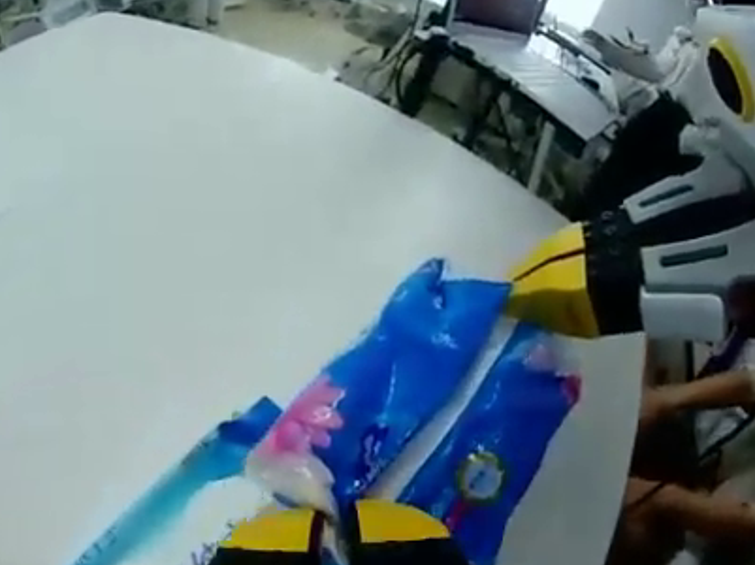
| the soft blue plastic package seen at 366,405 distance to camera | 12 cm |
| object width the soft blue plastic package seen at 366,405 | 3 cm |
